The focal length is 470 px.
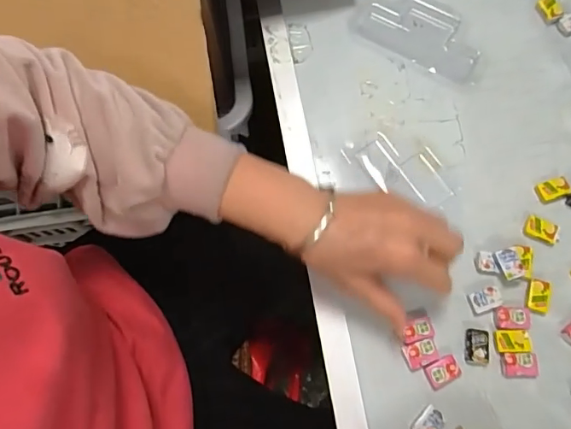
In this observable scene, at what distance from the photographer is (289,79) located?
0.464m

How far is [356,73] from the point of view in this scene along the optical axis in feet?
1.515

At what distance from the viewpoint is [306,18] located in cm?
48.4

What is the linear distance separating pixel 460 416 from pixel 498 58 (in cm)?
33.1

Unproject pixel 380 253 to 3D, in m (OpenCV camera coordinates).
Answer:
(0.064, 0.026, 0.320)

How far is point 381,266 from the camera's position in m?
0.324

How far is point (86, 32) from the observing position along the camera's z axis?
1.282 feet

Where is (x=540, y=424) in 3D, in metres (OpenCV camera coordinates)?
(0.199, 0.162, 0.376)

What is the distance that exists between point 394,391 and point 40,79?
341 millimetres

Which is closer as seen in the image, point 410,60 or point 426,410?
point 426,410

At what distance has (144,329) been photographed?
1.305 ft

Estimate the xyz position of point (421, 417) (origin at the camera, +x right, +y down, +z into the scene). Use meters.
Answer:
(0.105, 0.156, 0.373)

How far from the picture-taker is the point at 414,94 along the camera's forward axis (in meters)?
0.456

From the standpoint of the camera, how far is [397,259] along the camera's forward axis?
32.2cm

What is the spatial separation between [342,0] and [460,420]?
0.406 metres

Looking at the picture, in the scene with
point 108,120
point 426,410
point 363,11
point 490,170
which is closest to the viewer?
point 108,120

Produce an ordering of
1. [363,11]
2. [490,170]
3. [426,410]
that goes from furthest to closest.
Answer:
[363,11] → [490,170] → [426,410]

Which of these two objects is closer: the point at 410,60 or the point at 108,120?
the point at 108,120

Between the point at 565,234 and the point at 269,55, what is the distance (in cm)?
32.0

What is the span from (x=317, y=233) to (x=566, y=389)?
241 mm

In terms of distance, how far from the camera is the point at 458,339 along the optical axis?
0.394 metres

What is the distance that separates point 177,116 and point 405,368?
26.4cm

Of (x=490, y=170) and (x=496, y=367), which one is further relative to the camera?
(x=490, y=170)
